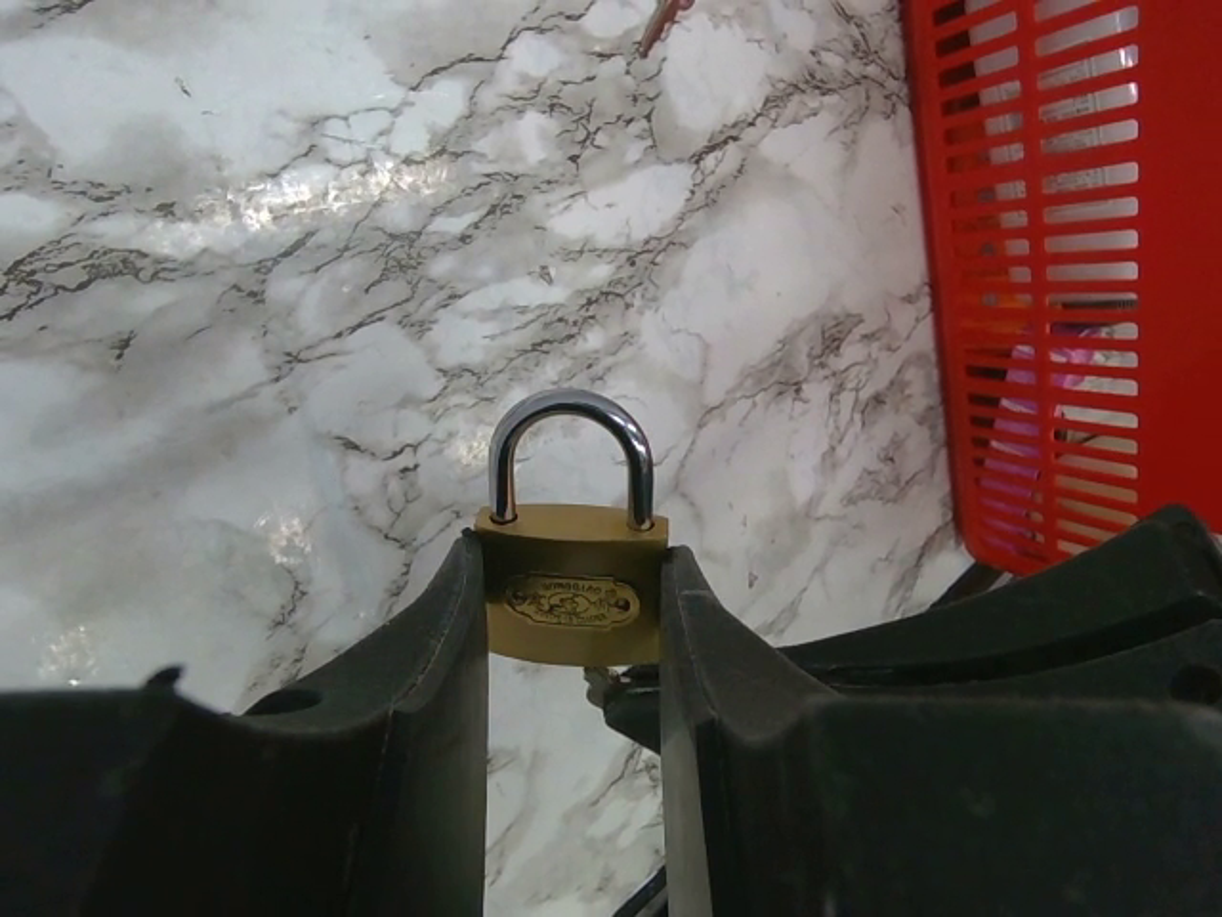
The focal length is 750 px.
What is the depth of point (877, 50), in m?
0.378
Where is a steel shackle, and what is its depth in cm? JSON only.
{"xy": [558, 402], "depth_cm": 13.0}
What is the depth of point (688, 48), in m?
0.295
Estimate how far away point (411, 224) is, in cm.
23.1
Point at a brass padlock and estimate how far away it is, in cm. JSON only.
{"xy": [569, 572], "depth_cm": 12.6}
